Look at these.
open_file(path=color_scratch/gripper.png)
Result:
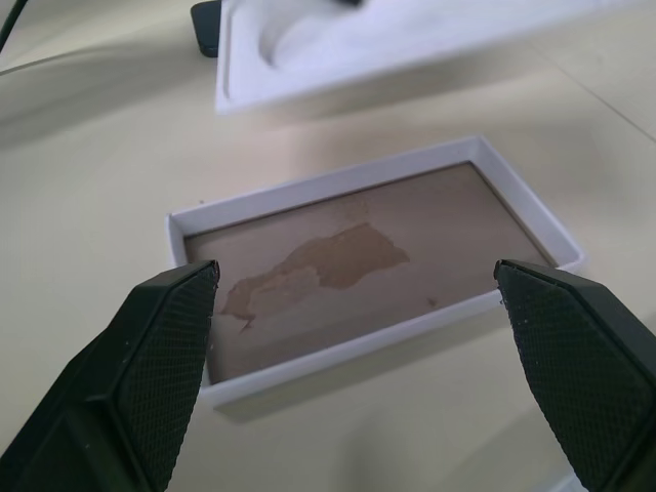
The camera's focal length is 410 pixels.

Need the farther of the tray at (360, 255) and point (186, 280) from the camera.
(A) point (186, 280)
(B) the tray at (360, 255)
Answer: B
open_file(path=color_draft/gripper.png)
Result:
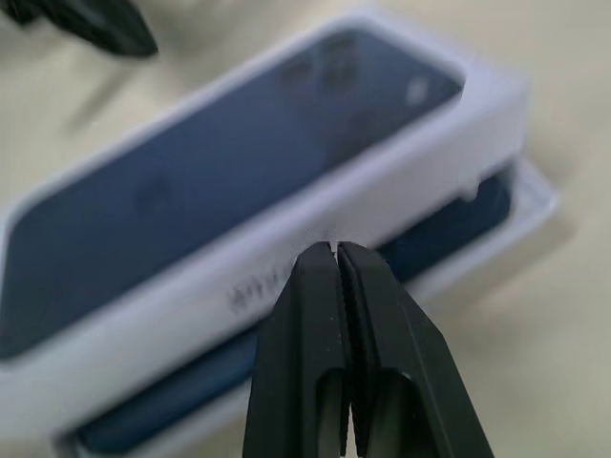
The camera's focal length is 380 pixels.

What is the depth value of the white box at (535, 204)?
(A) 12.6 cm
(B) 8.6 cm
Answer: A
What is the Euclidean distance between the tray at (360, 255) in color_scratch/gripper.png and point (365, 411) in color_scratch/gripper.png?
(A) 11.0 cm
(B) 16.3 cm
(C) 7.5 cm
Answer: C
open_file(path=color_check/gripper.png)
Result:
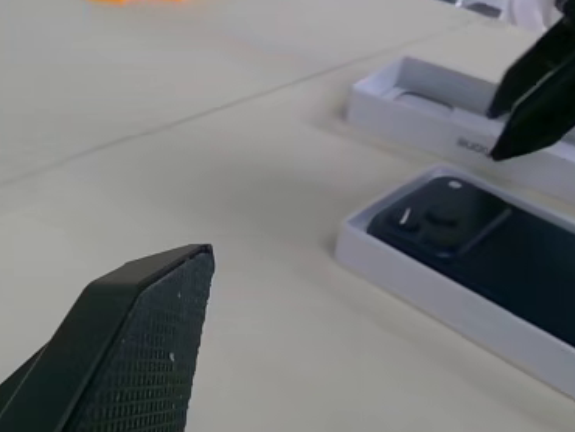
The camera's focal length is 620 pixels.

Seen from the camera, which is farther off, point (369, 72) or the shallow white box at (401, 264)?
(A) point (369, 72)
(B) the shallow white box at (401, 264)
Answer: A
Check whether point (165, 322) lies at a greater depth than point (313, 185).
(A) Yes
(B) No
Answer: B
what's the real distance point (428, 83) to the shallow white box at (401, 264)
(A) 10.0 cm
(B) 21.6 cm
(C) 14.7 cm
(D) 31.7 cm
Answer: B
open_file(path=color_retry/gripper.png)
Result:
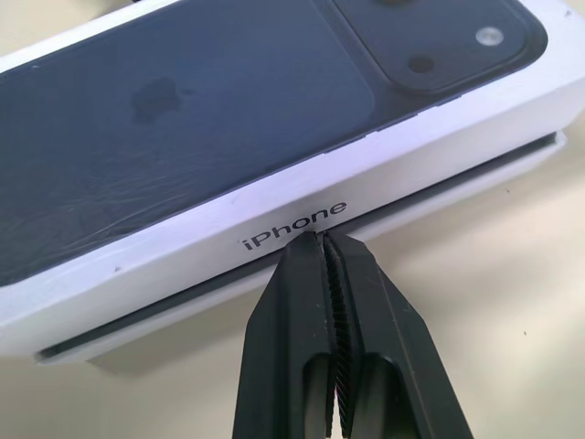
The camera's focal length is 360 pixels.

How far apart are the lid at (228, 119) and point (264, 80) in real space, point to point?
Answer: 1.4 cm
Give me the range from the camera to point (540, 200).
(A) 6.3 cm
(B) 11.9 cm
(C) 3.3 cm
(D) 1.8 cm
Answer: B
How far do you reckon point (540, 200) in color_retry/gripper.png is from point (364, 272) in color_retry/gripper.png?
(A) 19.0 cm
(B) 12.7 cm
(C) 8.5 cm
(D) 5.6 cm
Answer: C
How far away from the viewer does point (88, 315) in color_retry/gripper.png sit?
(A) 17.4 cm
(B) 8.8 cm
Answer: B
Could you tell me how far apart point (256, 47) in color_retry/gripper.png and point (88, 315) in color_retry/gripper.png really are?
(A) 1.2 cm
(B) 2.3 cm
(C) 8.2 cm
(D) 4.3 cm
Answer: C
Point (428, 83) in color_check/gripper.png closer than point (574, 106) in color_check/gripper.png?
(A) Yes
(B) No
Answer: B
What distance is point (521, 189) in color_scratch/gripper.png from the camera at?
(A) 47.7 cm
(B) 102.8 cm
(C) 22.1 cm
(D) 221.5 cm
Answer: C
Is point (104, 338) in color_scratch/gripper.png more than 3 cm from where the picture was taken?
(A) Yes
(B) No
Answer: A
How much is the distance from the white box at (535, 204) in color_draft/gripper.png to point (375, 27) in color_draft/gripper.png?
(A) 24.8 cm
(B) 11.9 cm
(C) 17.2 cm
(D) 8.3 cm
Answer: D
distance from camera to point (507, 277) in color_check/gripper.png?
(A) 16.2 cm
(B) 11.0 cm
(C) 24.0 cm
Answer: C
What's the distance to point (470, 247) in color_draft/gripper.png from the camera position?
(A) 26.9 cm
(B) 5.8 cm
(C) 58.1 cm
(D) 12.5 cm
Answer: D
